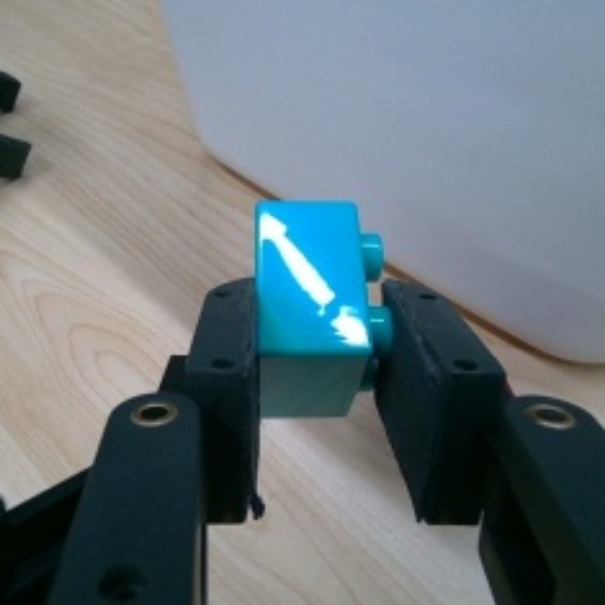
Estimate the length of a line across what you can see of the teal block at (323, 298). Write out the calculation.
Physical span ≈ 4.5 cm
Opposite edges: (323, 202), (323, 415)
Span in pixels = 415 - 202 = 213 px
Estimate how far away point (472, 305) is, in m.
0.212
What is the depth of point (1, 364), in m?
0.242
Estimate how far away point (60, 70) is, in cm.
40.5
